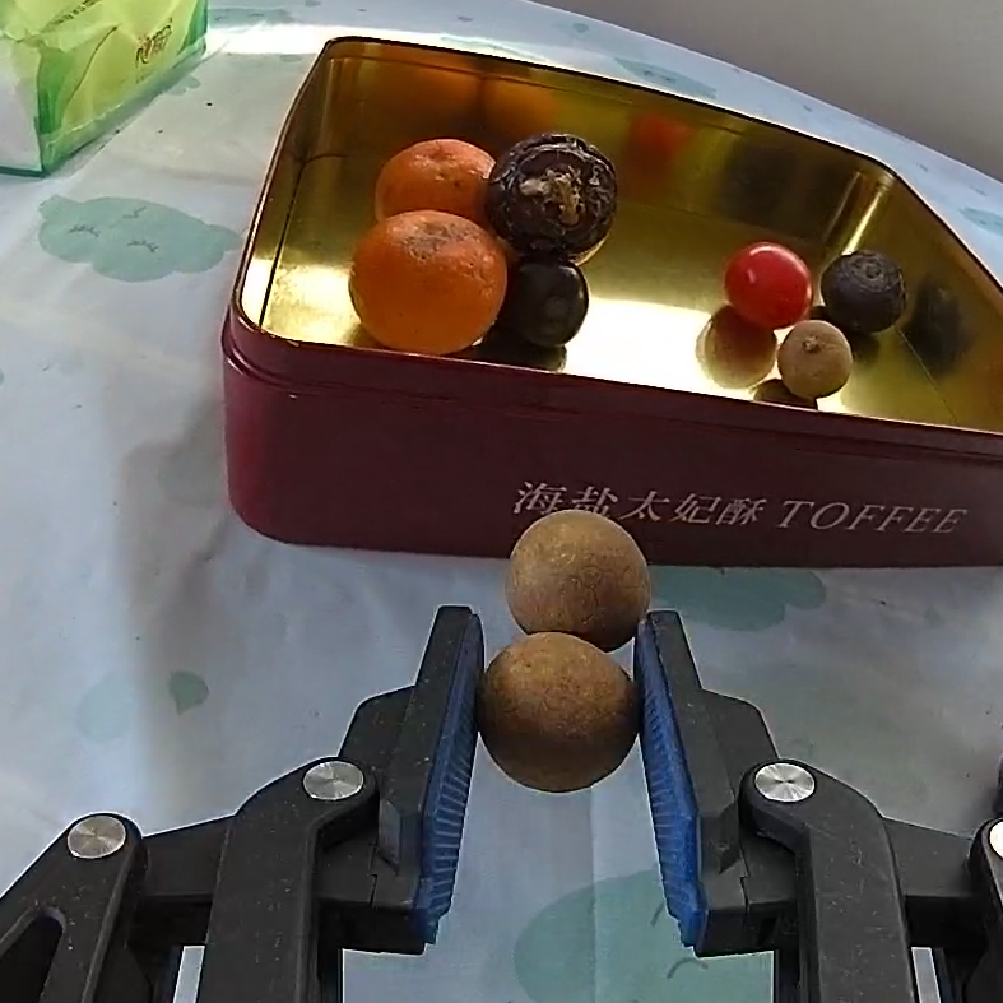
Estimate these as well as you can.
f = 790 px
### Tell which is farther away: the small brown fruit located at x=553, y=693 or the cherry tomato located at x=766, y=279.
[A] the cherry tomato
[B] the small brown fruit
A

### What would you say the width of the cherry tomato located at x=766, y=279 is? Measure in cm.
3.1 centimeters.

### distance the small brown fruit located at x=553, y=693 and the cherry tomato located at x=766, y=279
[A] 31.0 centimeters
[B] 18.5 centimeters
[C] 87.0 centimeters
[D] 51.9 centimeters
B

